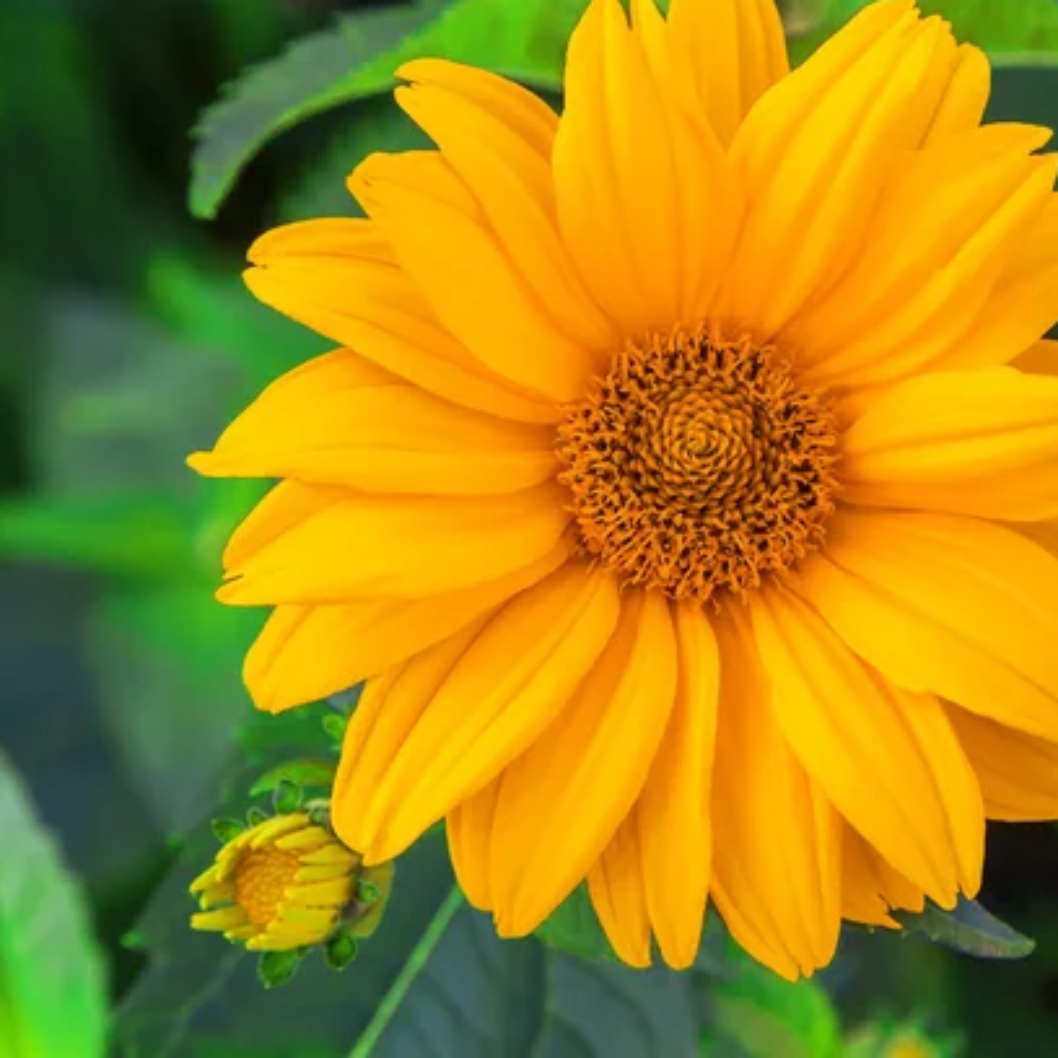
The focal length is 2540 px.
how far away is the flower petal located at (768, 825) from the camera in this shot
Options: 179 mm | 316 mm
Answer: 179 mm
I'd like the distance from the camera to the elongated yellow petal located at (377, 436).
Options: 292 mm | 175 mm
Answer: 175 mm
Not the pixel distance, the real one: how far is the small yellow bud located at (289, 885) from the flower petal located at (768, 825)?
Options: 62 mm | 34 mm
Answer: 34 mm
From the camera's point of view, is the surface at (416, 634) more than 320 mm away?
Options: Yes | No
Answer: No
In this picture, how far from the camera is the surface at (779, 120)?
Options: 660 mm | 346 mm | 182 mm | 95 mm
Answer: 182 mm
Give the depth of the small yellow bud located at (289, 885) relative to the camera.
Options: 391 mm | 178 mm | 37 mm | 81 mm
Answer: 178 mm
